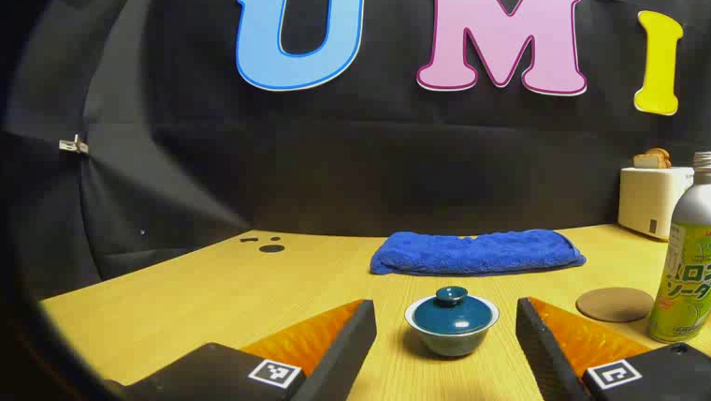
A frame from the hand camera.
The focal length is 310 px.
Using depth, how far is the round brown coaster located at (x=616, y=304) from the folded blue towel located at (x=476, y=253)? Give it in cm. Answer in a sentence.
Measured point to point, the round brown coaster located at (x=616, y=304) and the folded blue towel located at (x=476, y=253) are 22.5 cm apart.
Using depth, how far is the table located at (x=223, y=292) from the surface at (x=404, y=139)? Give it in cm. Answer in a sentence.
Measured point to point, the table located at (x=223, y=292) and the surface at (x=404, y=139) are 44.0 cm apart.
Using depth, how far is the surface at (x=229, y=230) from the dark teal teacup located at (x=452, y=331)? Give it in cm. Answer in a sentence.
Measured point to point, the surface at (x=229, y=230) and the dark teal teacup located at (x=452, y=331) are 64.2 cm apart.
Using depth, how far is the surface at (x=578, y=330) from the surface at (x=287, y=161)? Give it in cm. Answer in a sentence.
Measured point to point, the surface at (x=578, y=330) and the surface at (x=287, y=161) are 61.1 cm apart.
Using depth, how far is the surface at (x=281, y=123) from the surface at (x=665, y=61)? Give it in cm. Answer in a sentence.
Measured point to point, the surface at (x=281, y=123) and the surface at (x=665, y=61) are 89.6 cm apart.
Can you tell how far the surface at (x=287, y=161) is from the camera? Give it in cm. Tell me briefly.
The surface at (x=287, y=161) is at a depth of 63.1 cm.
